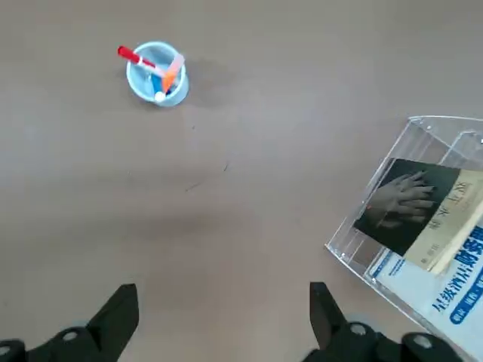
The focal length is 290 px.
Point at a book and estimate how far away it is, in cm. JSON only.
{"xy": [423, 210], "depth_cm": 46.6}
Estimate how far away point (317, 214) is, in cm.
60.0
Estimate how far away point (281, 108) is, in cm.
56.8
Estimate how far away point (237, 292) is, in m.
0.61
